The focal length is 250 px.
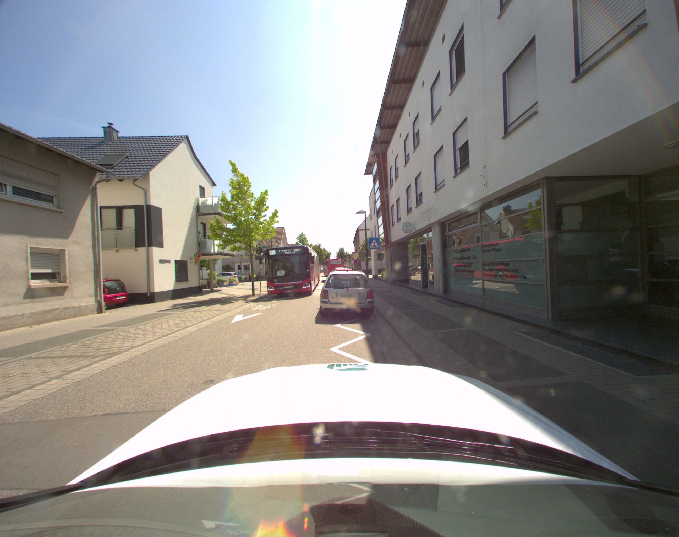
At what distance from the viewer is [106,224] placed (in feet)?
45.7

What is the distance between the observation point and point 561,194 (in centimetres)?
701

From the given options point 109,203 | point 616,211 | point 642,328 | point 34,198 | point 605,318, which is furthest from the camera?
point 109,203

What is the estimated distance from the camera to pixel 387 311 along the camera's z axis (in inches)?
319

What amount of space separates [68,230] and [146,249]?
4258 millimetres

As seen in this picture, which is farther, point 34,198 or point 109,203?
point 109,203

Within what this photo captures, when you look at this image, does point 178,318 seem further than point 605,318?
Yes

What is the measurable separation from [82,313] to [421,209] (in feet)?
48.7

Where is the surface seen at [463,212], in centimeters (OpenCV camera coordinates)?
(413, -187, 882)

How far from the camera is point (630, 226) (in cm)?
578

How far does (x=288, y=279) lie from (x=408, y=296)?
6.84 meters

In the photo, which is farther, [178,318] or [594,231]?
[178,318]

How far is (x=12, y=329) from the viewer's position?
7.78 m

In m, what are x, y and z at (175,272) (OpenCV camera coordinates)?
(-10.64, 0.36, 15.99)

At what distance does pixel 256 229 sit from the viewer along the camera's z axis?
49.5 ft

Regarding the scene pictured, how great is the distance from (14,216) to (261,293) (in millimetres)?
11233

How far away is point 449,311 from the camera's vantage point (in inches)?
302

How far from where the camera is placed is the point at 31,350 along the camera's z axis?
5681 mm

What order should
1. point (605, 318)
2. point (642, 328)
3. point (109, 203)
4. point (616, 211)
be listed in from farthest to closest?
point (109, 203)
point (616, 211)
point (605, 318)
point (642, 328)

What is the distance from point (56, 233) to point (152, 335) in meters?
6.74

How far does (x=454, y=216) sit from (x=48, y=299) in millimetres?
14773

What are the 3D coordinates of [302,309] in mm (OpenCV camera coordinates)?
(-1588, 1590, 9691)

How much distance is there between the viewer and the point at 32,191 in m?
8.58
